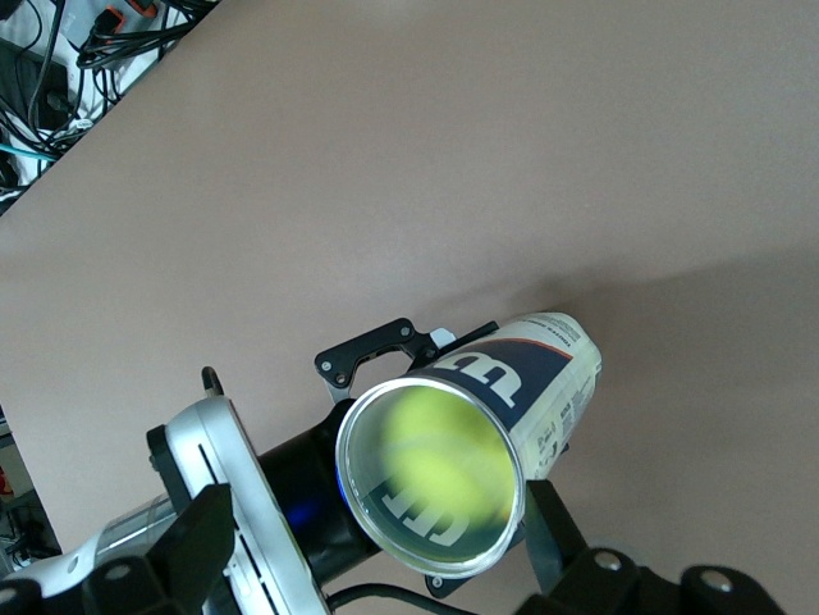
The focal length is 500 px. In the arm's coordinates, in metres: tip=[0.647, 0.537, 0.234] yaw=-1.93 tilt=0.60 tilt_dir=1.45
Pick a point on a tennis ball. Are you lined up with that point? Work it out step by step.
Tennis ball: pixel (444, 451)
Where the gripper would land if it went straight down: (427, 450)
Error right in the image ~ 0.006 m
Error up in the image ~ 0.000 m
Image right, in the arm's axes = (cos(yaw), sin(yaw)) = (cos(-1.93), sin(-1.93)) = (-0.352, -0.936)
Image up, in the arm's axes = (-sin(yaw), cos(yaw)) = (0.936, -0.352)
Move = error right * image right + error up * image up = 0.006 * (-0.352, -0.936) + 0.000 * (0.936, -0.352) = (-0.002, -0.006) m
Goal = tip + move = (0.647, 0.537) + (-0.002, -0.006) = (0.645, 0.531) m
Distance to move = sqrt((-0.002)**2 + (-0.006)**2) = 0.006 m
Lined up (within 0.02 m)? 0.006 < 0.02, so yes
